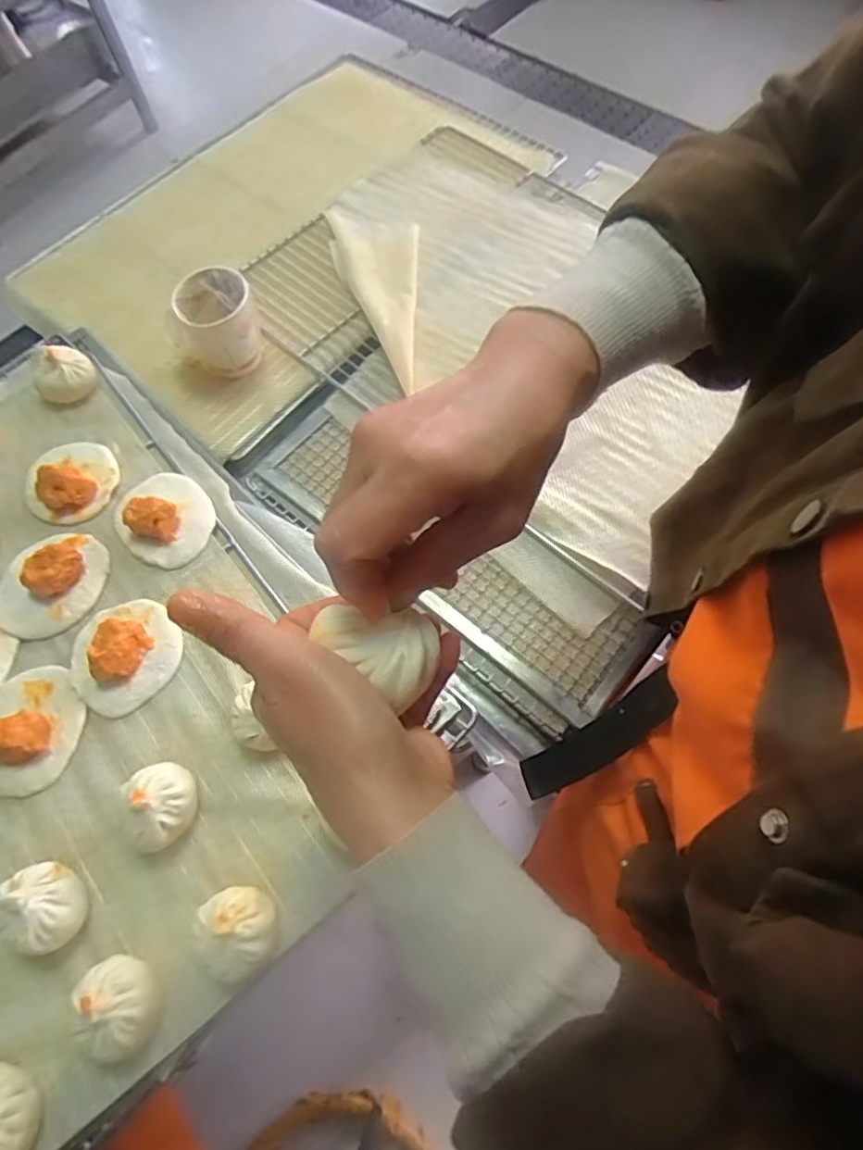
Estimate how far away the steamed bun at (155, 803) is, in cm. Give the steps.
Endpoints: (160, 762), (160, 852)
True size ≈ 6.4 cm
Size in the image = 852 - 762 = 90 px
Focal length ≈ 630 px
Depth = focal length * true size / size in the image = 630 * 6.4 / 90 = 44.8 cm
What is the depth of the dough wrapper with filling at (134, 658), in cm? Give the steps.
Endpoints: (125, 602), (125, 716)
True size ≈ 9.1 cm
Size in the image = 716 - 602 = 114 px
Depth = focal length * true size / size in the image = 630 * 9.1 / 114 = 50.3 cm
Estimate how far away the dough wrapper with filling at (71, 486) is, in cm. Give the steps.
Endpoints: (25, 482), (120, 482)
True size ≈ 8.7 cm
Size in the image = 120 - 25 = 95 px
Depth = focal length * true size / size in the image = 630 * 8.7 / 95 = 57.7 cm
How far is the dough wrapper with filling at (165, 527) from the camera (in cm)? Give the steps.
Endpoints: (114, 521), (216, 521)
True size ≈ 9.0 cm
Size in the image = 216 - 114 = 102 px
Depth = focal length * true size / size in the image = 630 * 9.0 / 102 = 55.6 cm
